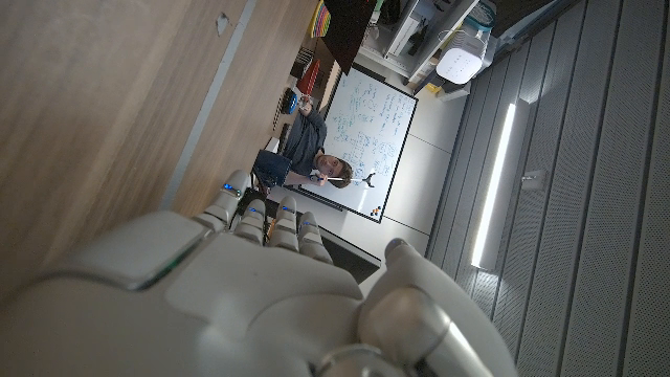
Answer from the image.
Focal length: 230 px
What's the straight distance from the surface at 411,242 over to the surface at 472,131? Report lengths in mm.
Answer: 1229 millimeters.
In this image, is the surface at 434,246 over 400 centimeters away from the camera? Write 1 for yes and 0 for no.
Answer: 0
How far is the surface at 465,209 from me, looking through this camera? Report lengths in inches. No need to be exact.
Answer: 83 inches.
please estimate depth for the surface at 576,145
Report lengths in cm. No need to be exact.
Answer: 141 centimeters.
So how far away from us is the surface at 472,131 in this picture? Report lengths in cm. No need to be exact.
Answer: 239 centimeters.
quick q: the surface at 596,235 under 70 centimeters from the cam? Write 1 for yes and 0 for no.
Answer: 0
